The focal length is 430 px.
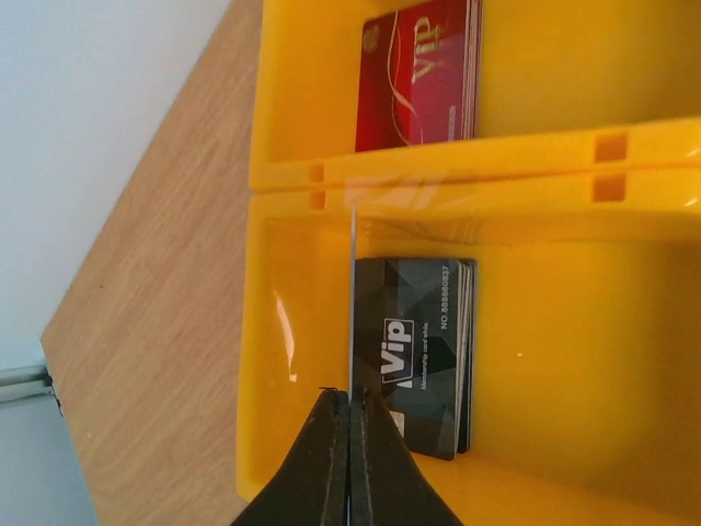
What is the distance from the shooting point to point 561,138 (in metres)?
0.107

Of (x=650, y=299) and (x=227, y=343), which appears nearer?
(x=650, y=299)

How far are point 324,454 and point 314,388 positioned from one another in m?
0.131

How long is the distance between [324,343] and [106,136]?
0.251 meters

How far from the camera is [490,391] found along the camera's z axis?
189mm

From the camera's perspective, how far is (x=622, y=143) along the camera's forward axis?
10.0 centimetres

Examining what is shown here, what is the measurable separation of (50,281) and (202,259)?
19.7 centimetres

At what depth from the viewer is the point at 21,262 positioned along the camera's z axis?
0.362 metres

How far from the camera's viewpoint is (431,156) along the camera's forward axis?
0.127m

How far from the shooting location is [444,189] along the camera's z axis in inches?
4.95

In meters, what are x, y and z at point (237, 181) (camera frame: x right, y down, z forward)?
(-0.074, -0.053, 0.288)

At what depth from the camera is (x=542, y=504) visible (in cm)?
15.7

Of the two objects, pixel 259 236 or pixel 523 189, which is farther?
pixel 259 236

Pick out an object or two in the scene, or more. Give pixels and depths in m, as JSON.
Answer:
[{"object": "thin card", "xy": [411, 356], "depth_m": 0.192}]

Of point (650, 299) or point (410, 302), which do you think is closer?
point (650, 299)

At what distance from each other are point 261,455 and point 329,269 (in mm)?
82

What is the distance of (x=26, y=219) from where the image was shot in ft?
1.104

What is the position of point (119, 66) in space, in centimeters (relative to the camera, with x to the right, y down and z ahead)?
(-15.6, -13.3, 29.1)
